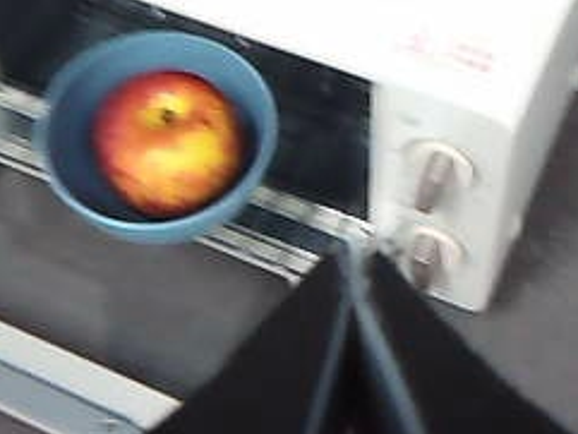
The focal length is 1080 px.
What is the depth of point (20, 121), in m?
0.681
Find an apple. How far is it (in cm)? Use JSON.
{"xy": [164, 130], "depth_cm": 54.6}
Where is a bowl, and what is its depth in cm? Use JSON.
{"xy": [85, 82], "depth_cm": 57.1}
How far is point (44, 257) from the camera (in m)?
0.656
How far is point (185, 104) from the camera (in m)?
0.554
